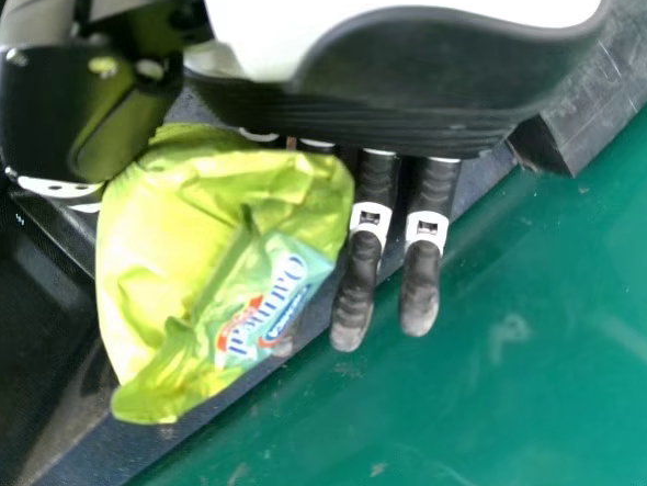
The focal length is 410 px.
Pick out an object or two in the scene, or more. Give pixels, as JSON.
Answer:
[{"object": "biscuit packet", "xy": [217, 271]}]

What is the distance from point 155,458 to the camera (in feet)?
0.769

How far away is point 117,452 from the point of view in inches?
9.02

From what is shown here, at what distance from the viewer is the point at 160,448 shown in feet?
0.760

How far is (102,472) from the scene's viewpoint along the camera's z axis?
232mm
